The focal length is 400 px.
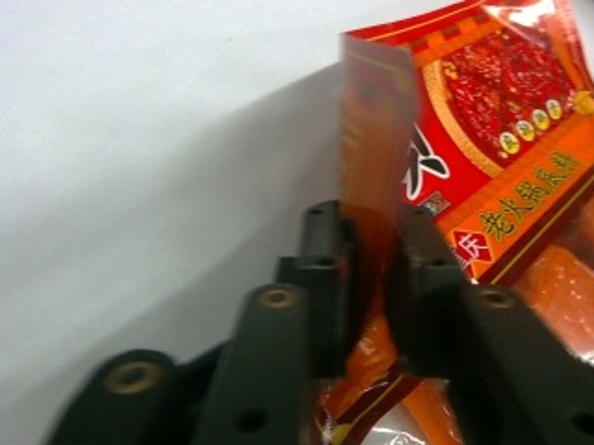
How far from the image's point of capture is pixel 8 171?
10.5 cm

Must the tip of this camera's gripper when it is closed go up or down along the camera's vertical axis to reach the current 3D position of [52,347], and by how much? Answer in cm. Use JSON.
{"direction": "down", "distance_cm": 2.0}

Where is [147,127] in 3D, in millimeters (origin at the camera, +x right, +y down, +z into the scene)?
(-43, -28, 120)

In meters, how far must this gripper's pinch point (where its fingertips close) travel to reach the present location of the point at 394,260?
0.03

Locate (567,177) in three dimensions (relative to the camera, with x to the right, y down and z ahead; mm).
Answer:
(94, -16, 133)

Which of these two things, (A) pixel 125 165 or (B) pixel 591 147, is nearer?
(A) pixel 125 165

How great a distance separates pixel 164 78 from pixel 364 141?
0.08m

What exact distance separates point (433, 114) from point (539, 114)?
0.159 ft

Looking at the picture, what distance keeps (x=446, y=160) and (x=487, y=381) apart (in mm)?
86

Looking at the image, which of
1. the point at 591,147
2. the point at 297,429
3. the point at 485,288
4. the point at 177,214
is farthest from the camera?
the point at 591,147

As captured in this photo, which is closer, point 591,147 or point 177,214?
point 177,214

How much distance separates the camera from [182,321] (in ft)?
0.33

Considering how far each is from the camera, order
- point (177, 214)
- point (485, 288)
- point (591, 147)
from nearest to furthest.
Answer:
1. point (485, 288)
2. point (177, 214)
3. point (591, 147)

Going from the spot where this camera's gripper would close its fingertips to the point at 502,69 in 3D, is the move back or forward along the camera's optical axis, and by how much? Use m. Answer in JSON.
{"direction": "forward", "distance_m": 0.035}

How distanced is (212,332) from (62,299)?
3.5cm

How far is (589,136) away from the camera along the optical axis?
0.15m

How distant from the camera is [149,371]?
6.0 cm

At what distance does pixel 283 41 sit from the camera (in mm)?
148

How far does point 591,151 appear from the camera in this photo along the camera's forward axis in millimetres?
142

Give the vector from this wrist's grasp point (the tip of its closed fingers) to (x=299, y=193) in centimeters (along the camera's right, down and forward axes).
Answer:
(-1.7, -1.6, 1.0)

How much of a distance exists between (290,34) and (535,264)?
0.12 meters

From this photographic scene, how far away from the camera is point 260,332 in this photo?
62 mm

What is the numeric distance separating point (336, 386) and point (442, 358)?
0.076 ft

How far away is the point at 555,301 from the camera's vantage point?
10.5 centimetres

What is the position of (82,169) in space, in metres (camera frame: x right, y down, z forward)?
(-0.056, -0.014, 0.110)

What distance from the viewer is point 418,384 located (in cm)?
9.3

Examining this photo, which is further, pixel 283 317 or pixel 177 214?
pixel 177 214
